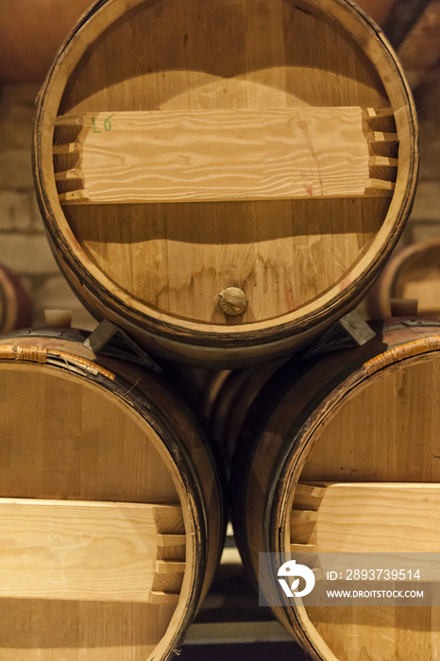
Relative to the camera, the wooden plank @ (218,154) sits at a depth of 76.7 cm.
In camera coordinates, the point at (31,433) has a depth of 84.4 cm.
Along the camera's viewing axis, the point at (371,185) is 77.0 cm out.
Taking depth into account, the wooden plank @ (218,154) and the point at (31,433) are 53.7 cm apart.
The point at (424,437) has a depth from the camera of 84.4 cm.
